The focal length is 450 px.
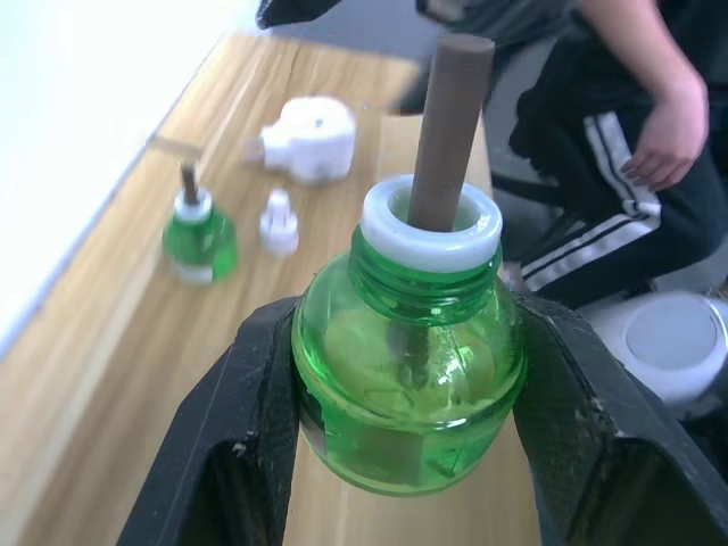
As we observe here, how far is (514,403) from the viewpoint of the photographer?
0.285 ft

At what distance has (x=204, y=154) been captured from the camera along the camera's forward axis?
1.187 ft

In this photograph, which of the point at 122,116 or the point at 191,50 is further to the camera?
the point at 191,50

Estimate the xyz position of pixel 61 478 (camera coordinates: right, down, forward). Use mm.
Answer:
(-140, 97, 208)

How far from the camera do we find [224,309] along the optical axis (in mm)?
276

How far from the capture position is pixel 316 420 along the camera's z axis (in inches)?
3.04

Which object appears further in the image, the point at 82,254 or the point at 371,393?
the point at 82,254

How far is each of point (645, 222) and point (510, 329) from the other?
0.883 meters

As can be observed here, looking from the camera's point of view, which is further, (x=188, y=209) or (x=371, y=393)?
(x=188, y=209)

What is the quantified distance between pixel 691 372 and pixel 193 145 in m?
0.411

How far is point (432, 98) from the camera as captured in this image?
0.061 m

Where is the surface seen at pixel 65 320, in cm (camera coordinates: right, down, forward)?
(-17.2, 2.9, 25.8)

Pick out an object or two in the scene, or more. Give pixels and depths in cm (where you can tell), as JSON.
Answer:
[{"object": "green liquid bottle", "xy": [407, 365], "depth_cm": 7.1}, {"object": "seated person", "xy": [637, 126]}, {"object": "white mosquito repellent heater", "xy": [308, 135], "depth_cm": 33.4}]

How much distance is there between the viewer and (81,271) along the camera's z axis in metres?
0.280

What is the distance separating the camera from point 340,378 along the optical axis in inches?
2.85

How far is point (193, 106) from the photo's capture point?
400 mm

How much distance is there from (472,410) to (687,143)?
79.6cm

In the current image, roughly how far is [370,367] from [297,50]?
495 mm
